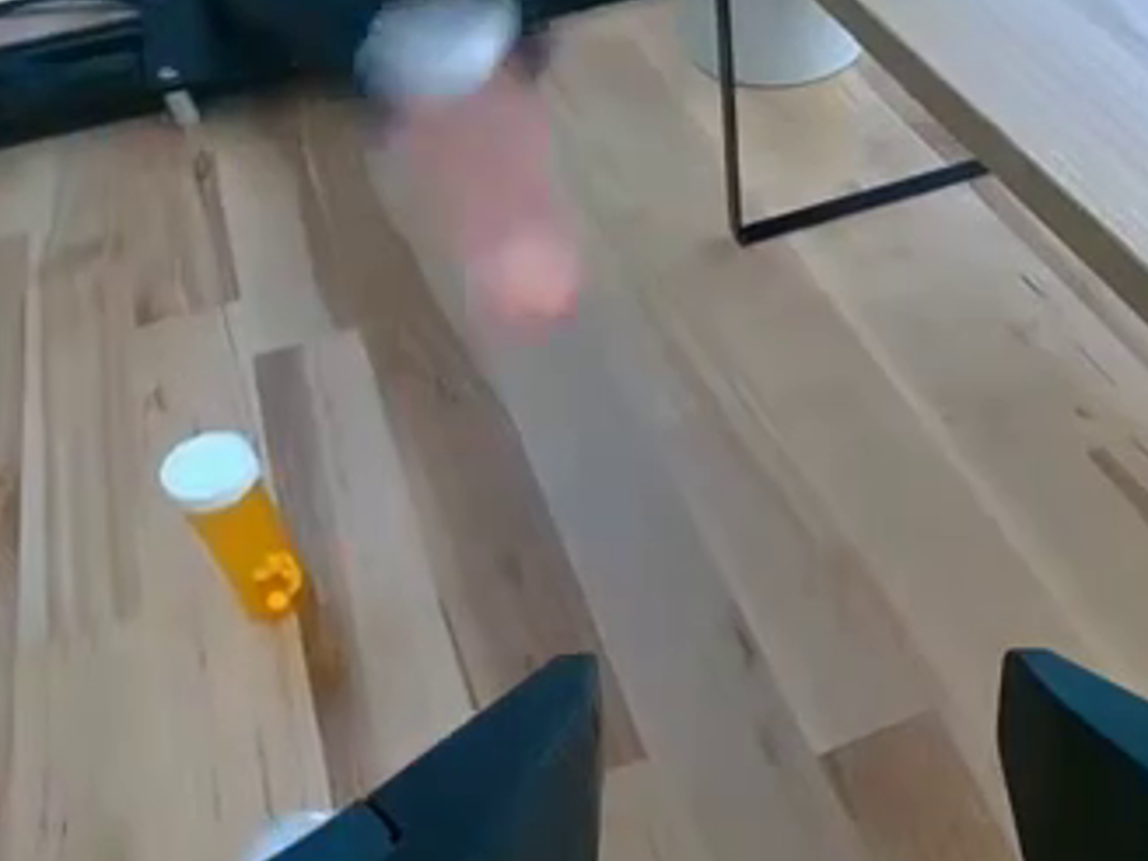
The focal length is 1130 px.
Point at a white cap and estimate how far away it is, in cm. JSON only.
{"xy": [211, 467], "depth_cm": 32.4}
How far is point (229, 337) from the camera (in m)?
0.46
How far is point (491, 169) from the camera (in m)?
0.53
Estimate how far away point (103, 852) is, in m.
0.31
